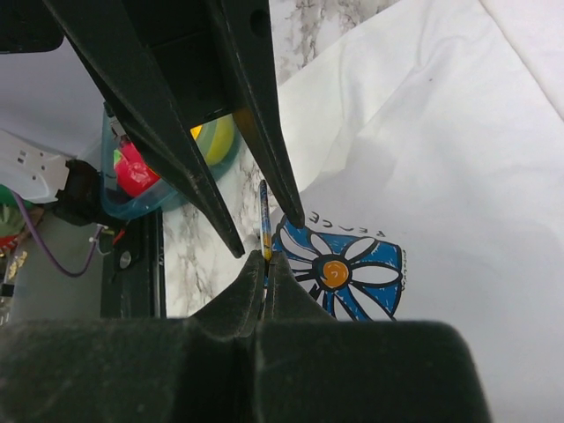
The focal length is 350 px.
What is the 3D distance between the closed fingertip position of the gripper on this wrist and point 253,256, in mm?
16

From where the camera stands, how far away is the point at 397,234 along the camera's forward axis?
327 millimetres

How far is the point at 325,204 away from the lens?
38.2 centimetres

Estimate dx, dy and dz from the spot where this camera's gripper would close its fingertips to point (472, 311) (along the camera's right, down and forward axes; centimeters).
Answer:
(15.6, 5.8, 12.4)

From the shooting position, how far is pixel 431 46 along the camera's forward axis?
14.25 inches

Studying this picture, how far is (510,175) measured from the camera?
0.935 feet

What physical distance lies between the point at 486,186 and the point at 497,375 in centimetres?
15.0

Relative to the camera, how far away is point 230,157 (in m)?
0.502

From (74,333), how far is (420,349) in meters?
0.033

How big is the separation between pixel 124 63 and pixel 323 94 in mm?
349

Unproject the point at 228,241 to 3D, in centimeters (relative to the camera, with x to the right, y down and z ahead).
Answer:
(-2.2, 1.1, 13.9)

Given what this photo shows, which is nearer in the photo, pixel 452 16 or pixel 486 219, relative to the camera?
pixel 486 219

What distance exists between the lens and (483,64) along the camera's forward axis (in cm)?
32.5

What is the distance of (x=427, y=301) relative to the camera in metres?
0.294

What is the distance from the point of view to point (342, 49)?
0.434 metres

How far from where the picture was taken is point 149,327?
0.112ft

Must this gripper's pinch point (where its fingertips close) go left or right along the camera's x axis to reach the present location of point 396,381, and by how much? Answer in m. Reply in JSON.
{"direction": "right", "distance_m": 0.016}

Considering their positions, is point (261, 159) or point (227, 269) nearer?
point (261, 159)

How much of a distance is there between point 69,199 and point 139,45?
460mm

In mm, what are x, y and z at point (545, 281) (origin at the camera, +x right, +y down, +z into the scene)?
(192, 50, 251)

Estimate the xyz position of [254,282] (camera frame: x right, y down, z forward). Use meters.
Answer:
(-0.009, 0.021, 0.105)

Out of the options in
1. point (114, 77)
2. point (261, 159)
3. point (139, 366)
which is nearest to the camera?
point (139, 366)

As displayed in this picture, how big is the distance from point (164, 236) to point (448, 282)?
0.414m

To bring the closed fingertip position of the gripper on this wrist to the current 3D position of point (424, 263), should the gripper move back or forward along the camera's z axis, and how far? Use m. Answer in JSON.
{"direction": "forward", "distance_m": 0.156}

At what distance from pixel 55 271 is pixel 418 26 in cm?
79.4

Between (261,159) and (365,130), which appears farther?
(365,130)

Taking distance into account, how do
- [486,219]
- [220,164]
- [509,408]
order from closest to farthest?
1. [509,408]
2. [486,219]
3. [220,164]
